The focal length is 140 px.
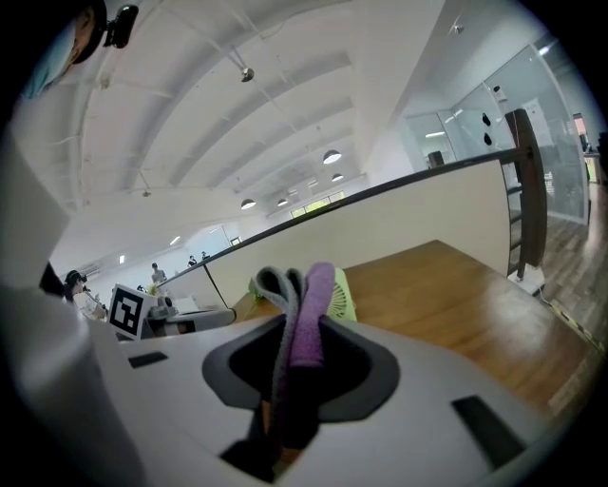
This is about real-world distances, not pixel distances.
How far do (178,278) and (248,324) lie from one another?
146.8cm

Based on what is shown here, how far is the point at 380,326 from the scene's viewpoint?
0.857 feet

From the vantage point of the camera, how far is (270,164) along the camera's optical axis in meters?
4.483

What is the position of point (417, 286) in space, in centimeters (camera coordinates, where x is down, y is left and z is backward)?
(11.0, -29.1, -31.1)

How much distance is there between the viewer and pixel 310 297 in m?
0.102

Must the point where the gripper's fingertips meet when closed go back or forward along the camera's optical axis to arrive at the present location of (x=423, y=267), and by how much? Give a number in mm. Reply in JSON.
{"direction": "forward", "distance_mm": 259}

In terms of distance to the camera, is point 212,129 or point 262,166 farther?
point 262,166

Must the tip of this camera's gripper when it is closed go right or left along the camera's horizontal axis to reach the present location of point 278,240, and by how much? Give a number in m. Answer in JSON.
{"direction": "left", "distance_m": 0.117}

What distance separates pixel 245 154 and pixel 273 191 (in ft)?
8.252

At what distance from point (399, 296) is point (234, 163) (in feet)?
16.428

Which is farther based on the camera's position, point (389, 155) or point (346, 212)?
point (389, 155)

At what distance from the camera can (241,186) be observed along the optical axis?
202.60 inches

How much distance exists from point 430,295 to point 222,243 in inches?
256.10

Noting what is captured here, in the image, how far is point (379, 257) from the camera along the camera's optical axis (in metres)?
0.551

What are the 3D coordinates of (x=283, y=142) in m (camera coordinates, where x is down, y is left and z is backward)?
(-3.026, 0.657, -3.680)

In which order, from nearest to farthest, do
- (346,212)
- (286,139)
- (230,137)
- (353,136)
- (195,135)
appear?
(346,212) → (195,135) → (230,137) → (286,139) → (353,136)

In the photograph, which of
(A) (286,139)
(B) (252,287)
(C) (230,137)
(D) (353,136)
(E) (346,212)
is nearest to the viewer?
(E) (346,212)

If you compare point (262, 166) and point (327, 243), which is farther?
point (262, 166)

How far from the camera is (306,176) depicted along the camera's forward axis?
579.4cm

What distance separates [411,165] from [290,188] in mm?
4895

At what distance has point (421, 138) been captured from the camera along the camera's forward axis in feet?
6.873

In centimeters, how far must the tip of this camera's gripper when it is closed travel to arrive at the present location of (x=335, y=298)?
19.7

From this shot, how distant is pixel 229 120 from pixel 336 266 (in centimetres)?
397.0

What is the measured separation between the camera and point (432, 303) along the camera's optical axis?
0.787ft

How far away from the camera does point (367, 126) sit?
2.977 meters

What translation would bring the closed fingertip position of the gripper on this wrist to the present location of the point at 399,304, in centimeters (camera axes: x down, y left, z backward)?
(9.0, -23.0, -18.5)

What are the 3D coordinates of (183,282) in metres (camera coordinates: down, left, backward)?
(0.322, 1.053, -0.996)
